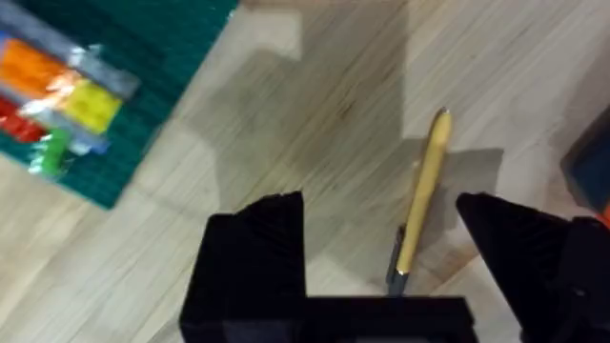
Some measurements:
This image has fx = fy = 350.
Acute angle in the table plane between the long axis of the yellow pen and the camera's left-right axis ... 82 deg
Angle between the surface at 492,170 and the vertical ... 90 deg
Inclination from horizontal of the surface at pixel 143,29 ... 2 deg
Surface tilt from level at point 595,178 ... 70 deg
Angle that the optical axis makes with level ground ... 68 deg
